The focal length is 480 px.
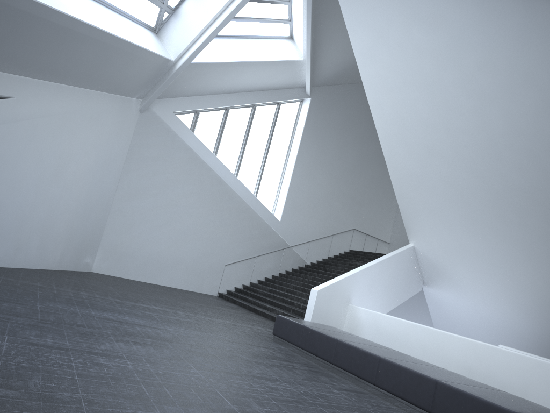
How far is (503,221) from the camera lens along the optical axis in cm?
1219

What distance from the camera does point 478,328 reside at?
17.1m

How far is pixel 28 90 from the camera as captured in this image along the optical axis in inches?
420

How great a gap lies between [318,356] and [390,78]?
7.78m

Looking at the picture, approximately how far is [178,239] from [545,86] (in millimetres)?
12815

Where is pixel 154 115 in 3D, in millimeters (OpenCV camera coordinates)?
(-4224, -3170, 16684)

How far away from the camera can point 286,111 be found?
21709mm

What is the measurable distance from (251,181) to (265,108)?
3287mm

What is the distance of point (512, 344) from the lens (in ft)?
51.2

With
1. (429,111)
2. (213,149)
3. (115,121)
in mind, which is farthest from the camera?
(213,149)

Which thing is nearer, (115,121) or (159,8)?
(159,8)

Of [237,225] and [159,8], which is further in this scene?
[237,225]

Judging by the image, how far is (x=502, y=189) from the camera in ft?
37.7

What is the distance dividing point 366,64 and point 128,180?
28.3 feet

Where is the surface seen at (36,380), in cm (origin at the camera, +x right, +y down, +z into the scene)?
(-206, 150, 410)

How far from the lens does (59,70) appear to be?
36.8ft

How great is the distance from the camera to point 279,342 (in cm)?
1003

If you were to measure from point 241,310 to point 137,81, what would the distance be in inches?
312

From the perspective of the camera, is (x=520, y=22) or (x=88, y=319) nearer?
(x=88, y=319)

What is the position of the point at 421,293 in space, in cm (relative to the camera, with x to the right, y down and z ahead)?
(728, 434, 2370)

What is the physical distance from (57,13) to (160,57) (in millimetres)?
4902

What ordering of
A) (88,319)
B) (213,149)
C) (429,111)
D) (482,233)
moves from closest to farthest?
(88,319)
(429,111)
(482,233)
(213,149)

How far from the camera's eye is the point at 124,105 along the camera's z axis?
15.1m
